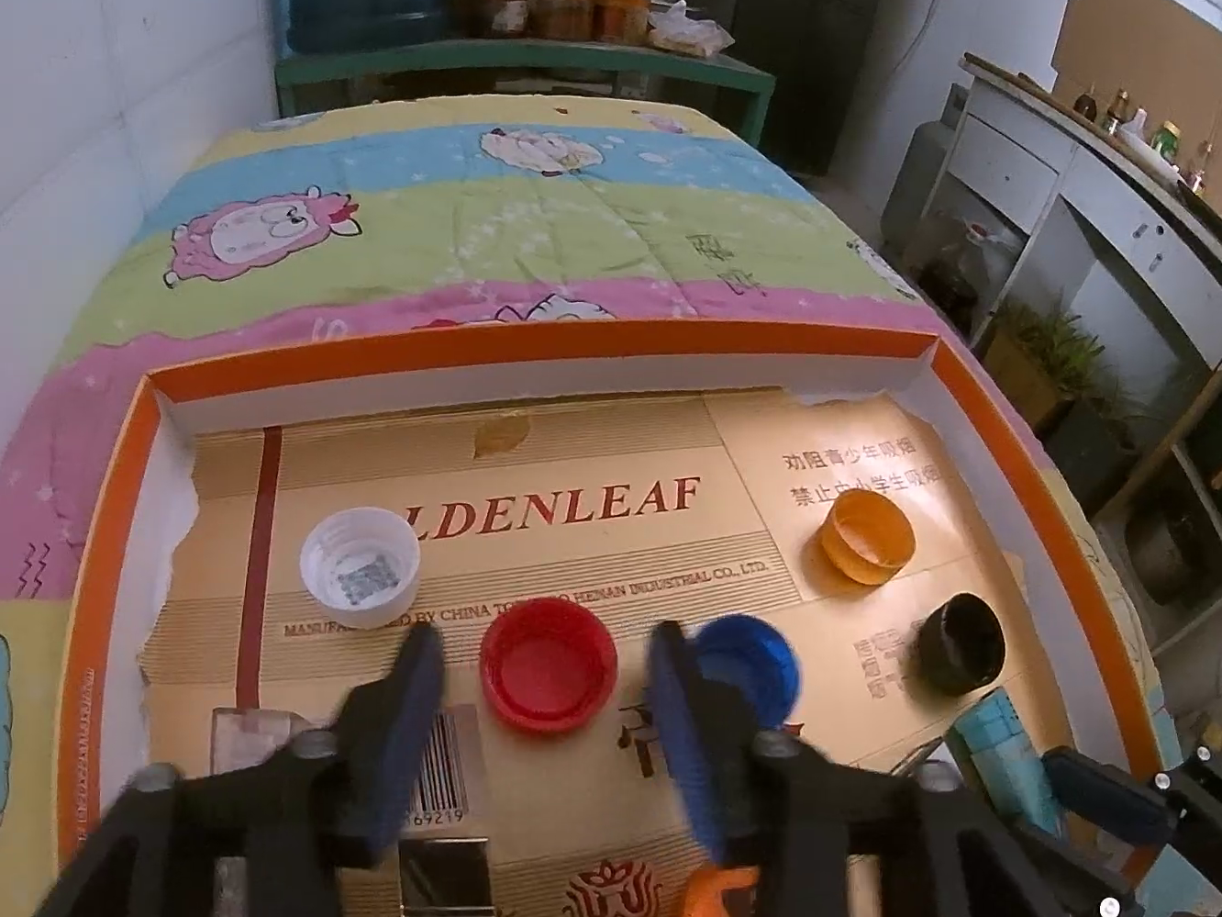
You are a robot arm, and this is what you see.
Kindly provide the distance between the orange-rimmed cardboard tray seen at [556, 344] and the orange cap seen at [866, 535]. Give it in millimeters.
113mm.
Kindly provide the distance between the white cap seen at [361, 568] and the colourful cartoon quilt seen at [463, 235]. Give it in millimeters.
192mm.
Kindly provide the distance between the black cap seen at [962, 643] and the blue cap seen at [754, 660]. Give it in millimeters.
77mm.
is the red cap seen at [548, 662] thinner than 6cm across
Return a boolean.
True
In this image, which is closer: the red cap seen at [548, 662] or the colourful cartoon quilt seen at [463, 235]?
The red cap.
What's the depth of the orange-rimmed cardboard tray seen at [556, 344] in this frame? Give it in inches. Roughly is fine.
7in.
